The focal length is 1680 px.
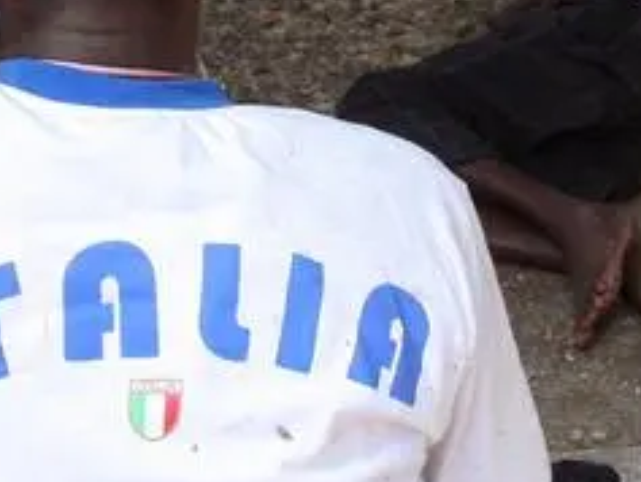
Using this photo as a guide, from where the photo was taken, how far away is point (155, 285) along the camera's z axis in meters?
1.25

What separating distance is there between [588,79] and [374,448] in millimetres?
2668

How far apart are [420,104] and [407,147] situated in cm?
236

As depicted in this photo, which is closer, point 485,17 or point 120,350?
point 120,350

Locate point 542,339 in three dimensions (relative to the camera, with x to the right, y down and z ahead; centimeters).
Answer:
(44, 20, 343)

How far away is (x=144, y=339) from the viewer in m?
1.25

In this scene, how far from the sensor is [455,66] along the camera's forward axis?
3846 mm

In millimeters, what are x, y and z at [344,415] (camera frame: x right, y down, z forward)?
(18, 133, 1296)

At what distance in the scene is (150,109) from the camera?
132 centimetres

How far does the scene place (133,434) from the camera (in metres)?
1.26

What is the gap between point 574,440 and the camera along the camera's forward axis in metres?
3.11

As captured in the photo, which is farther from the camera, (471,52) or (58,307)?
(471,52)

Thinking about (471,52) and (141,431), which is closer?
(141,431)

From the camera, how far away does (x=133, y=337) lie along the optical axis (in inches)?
49.3

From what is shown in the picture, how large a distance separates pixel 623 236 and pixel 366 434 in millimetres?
2201

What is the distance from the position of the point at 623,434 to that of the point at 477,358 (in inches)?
71.7

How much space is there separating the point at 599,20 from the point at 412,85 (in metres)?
0.55

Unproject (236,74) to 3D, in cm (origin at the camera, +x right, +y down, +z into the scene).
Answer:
(-23, -45, 452)

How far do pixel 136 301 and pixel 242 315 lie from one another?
3.2 inches

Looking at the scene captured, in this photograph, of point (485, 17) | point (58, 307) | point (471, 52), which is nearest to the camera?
point (58, 307)

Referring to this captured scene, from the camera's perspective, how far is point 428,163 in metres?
1.39

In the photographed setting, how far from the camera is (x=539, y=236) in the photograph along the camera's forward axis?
3.63 meters

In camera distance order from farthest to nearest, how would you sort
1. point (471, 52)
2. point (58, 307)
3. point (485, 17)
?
point (485, 17) → point (471, 52) → point (58, 307)
